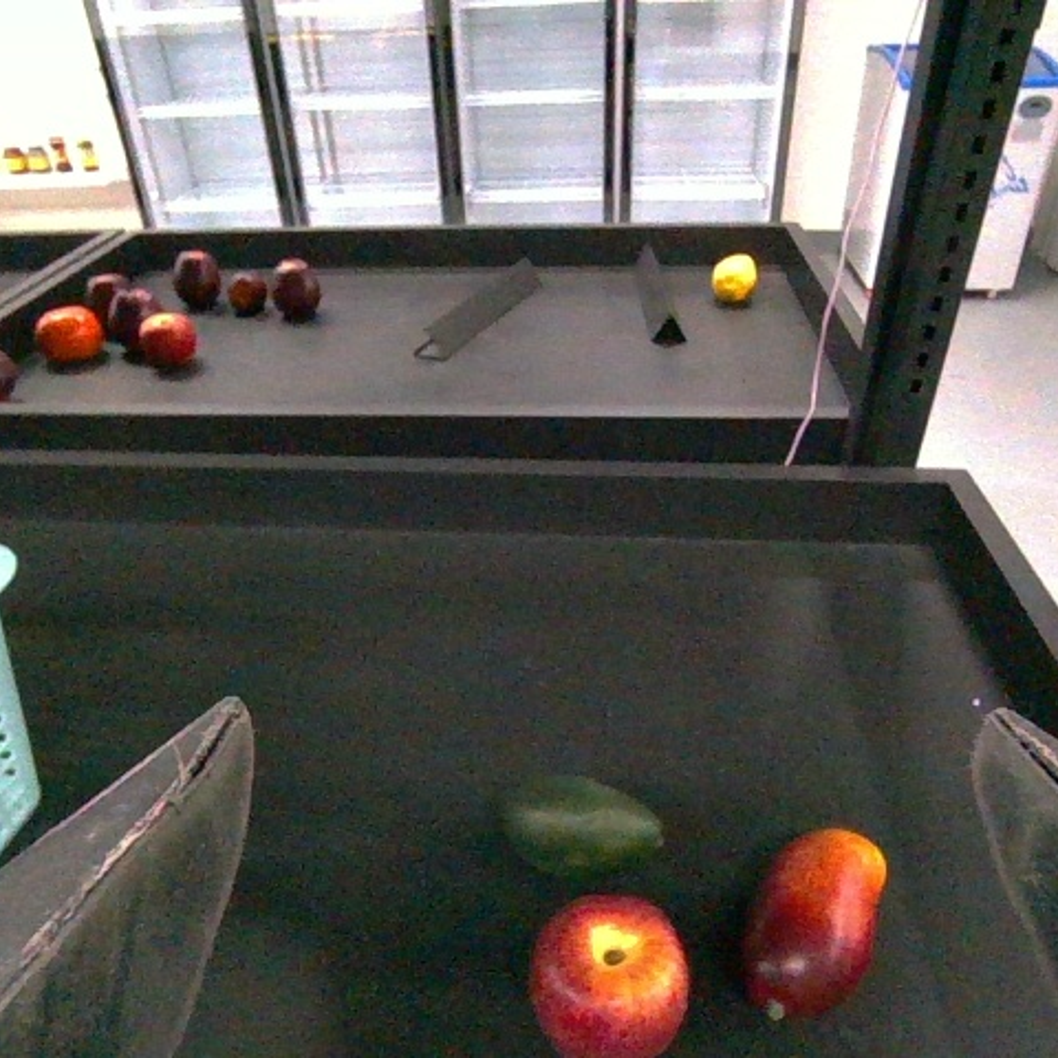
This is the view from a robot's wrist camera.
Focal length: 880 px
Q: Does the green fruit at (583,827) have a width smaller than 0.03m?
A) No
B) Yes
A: A
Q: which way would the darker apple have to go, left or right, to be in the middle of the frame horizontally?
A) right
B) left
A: B
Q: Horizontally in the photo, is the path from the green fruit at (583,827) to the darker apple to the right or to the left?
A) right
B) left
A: A
